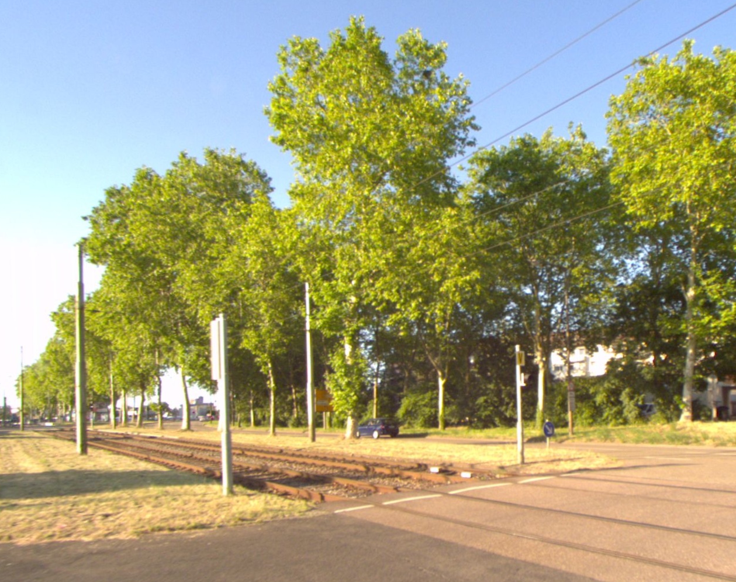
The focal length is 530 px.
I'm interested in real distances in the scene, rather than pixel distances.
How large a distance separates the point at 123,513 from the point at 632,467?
39.0 ft

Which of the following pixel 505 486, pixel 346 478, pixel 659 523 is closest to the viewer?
pixel 659 523

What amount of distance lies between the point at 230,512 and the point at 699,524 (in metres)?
7.26

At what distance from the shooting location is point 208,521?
313 inches

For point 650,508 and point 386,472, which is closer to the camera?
point 650,508

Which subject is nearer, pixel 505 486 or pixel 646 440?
pixel 505 486

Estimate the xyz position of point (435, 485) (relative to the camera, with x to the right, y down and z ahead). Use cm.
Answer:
(161, 462, 1211)

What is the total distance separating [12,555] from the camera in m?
7.00

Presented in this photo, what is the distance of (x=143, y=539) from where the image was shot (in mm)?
7171

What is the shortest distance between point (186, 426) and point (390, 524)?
4752cm

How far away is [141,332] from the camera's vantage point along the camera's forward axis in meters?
55.2

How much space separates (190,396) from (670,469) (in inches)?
1837

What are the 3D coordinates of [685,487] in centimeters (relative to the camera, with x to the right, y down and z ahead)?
(627, 374, 909)

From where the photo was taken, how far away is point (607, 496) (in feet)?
28.2

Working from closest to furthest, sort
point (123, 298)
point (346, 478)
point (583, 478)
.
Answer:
point (583, 478) < point (346, 478) < point (123, 298)

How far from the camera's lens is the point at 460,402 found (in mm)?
47027

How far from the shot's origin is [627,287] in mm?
44194

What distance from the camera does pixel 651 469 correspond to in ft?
40.6

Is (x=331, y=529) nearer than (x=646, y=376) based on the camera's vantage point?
Yes

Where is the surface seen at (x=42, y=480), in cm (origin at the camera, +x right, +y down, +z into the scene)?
(-822, 495, 1462)

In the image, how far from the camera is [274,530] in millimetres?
7378

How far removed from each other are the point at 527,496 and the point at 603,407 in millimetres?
32559

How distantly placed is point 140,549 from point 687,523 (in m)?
7.23
